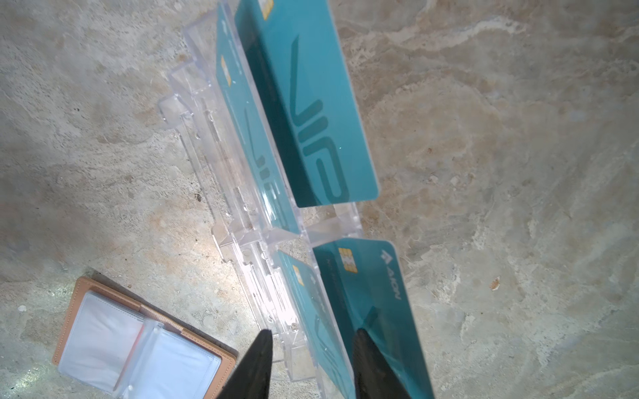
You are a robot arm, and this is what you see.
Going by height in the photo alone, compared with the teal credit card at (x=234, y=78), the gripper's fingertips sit lower.
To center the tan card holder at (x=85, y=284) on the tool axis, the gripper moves 20.3 centimeters to the left and 5.8 centimeters down.
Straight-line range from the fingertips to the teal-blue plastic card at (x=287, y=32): 11.1 centimeters.
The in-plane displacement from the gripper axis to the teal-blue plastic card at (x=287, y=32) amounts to 0.6 centimeters to the left and 10.6 centimeters up.
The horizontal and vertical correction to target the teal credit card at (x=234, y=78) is 3.2 centimeters to the left and 9.3 centimeters up.
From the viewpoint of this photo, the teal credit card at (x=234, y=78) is 9.9 centimeters away.
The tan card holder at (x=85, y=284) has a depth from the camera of 20.5 centimeters.
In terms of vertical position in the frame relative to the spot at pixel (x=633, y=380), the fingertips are further up.
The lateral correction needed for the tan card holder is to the left.
